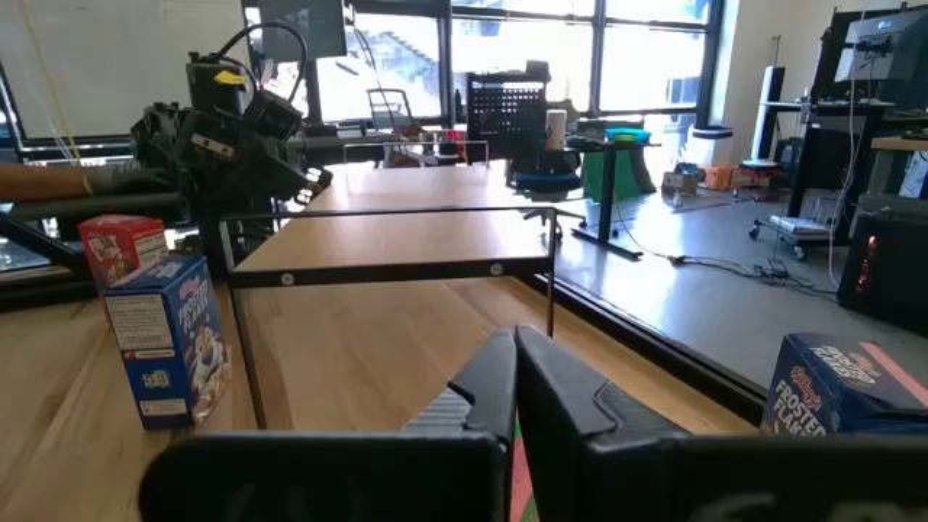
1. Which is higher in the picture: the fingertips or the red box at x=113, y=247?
The red box at x=113, y=247.
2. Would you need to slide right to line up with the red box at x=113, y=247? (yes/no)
No.
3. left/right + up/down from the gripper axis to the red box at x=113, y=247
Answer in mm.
Left: 328 mm and down: 76 mm.
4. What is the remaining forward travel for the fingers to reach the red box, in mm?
Around 294 mm.
